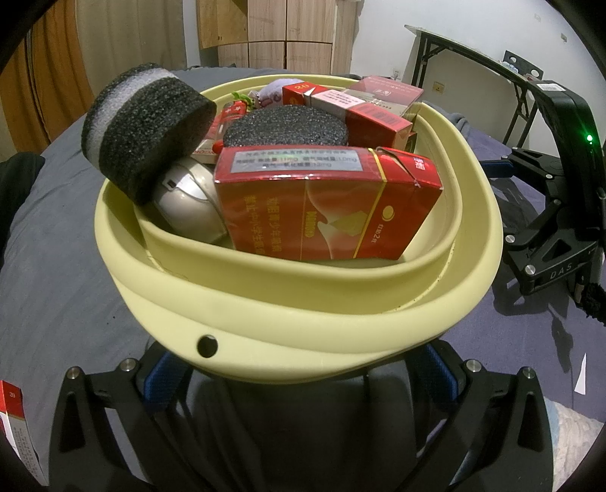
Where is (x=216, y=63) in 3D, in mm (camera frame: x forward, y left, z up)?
(1499, 732, 1730)

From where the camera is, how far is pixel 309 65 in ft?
4.284

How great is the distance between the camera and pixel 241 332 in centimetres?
7.8

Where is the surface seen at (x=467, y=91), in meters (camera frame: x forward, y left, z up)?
(1.133, -1.350, 1.294)

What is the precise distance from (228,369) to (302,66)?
1908mm

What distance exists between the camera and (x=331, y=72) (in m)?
1.322

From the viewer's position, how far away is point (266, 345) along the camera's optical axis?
0.076m

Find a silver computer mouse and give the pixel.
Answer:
(189, 204)

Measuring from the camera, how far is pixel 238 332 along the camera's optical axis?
78 mm

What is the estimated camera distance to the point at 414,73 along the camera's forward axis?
106.4 cm

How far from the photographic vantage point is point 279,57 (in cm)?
131.5

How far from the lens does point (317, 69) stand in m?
1.315
